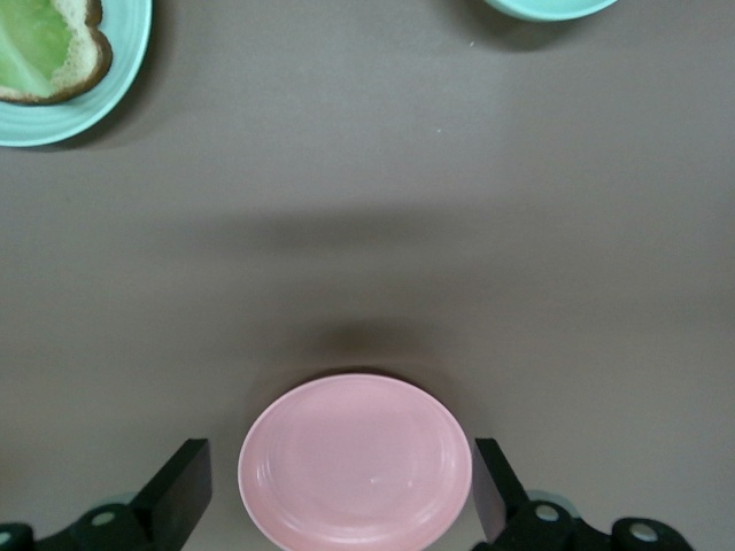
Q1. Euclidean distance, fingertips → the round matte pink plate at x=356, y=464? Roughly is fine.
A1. approximately 26 cm

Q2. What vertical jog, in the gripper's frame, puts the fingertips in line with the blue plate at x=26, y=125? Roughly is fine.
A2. up: 15 cm

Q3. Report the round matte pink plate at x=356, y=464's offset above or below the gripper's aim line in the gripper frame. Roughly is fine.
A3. down: 12 cm

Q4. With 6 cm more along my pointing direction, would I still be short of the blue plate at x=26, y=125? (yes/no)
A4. yes

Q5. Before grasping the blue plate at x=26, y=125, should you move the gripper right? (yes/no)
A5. no

